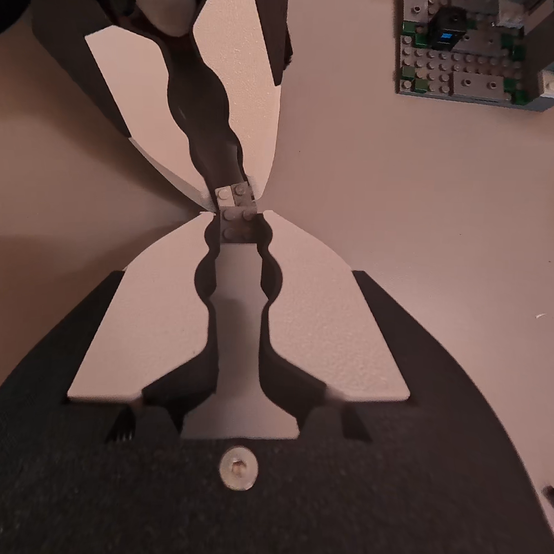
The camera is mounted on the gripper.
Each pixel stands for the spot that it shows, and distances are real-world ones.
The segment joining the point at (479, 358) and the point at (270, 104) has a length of 176 mm.
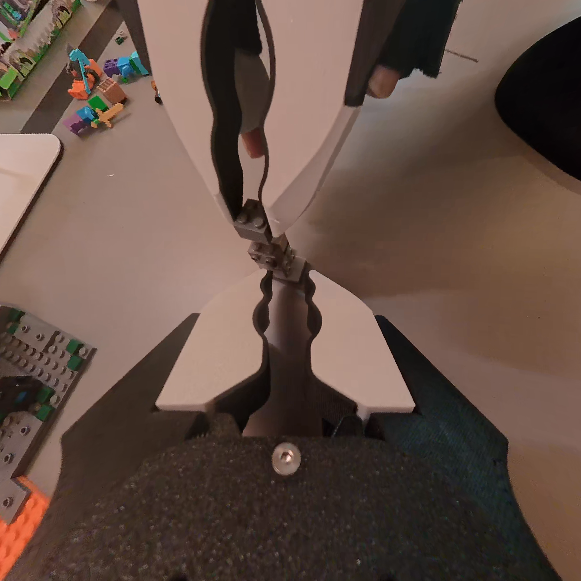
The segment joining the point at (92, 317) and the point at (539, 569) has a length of 230 mm.
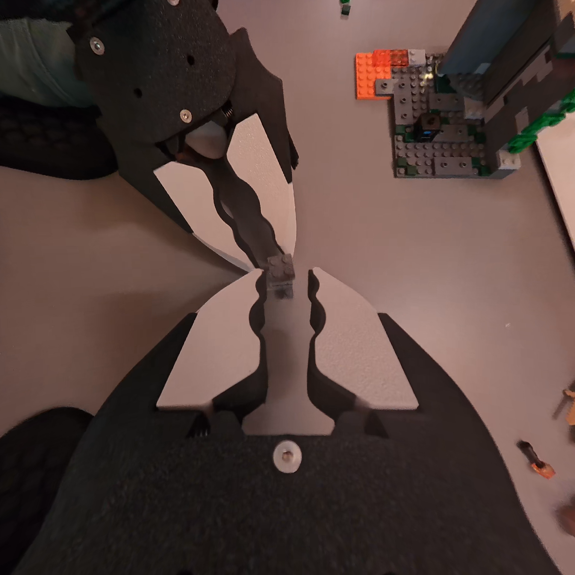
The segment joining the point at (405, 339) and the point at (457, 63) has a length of 273 mm.
